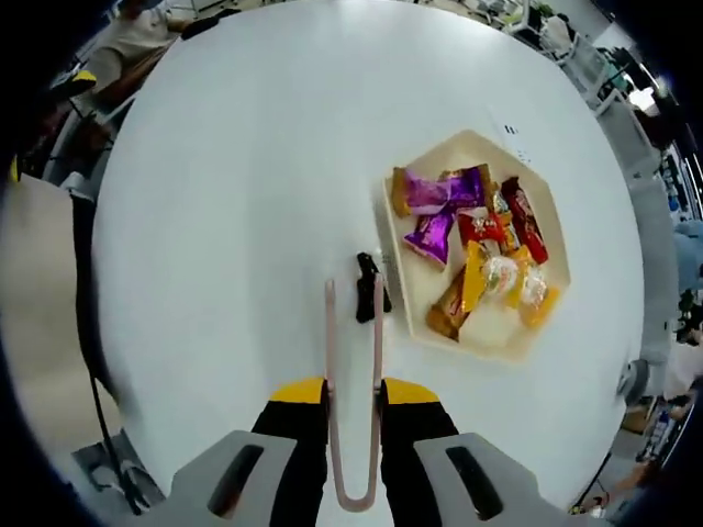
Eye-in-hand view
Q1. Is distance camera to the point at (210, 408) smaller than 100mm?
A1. no

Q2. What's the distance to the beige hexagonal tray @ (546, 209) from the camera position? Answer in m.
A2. Roughly 0.180m from the viewpoint.

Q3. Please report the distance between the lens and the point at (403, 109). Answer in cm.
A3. 20.3cm from the camera.

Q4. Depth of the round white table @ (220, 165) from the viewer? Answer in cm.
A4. Roughly 18.1cm from the viewpoint.

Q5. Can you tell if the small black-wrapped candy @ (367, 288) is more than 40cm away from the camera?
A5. no

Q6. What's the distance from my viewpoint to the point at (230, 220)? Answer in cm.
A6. About 17.8cm.

